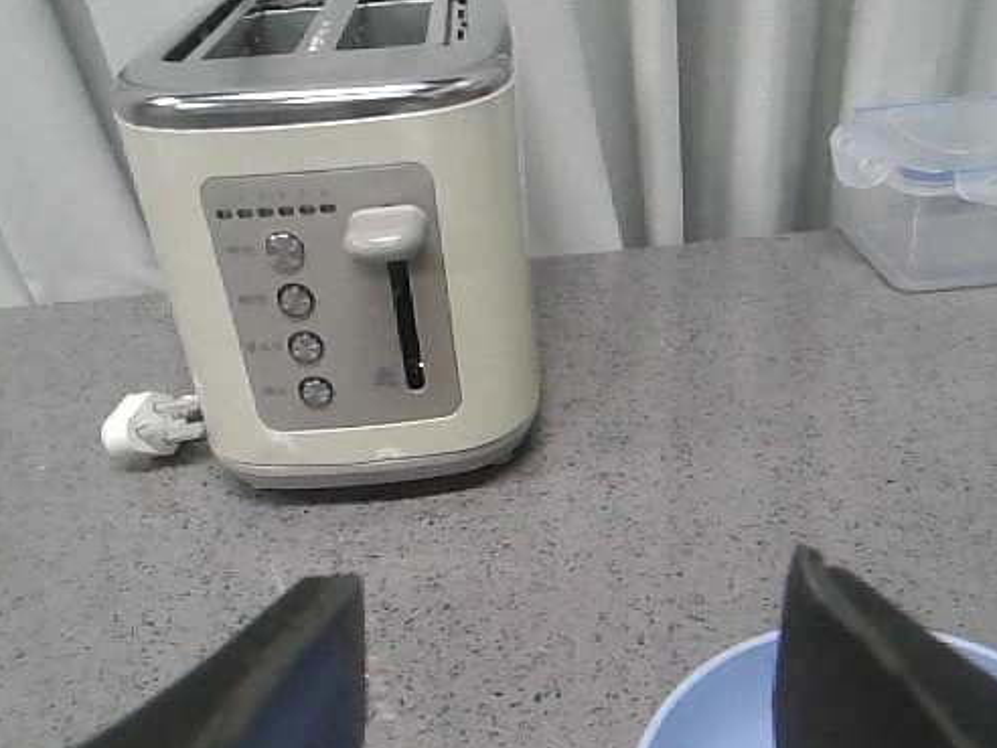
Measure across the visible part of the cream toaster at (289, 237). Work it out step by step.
Physical size ≈ 14.0 cm
Opposite edges: (157, 250), (522, 217)
Size in the image = √((522 − 157)² + (250 − 217)²) = 366 px
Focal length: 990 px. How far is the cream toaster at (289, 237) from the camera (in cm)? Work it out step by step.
Distance from the camera = focal length × physical size ÷ size in the image = 990 × 14.0 ÷ 366 = 37.9 cm
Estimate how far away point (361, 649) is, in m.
0.11
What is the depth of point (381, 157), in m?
0.35
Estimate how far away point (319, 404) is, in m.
0.41
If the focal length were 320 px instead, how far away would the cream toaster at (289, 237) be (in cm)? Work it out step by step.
Distance from the camera = focal length × physical size ÷ size in the image = 320 × 14.0 ÷ 366 = 12.2 cm
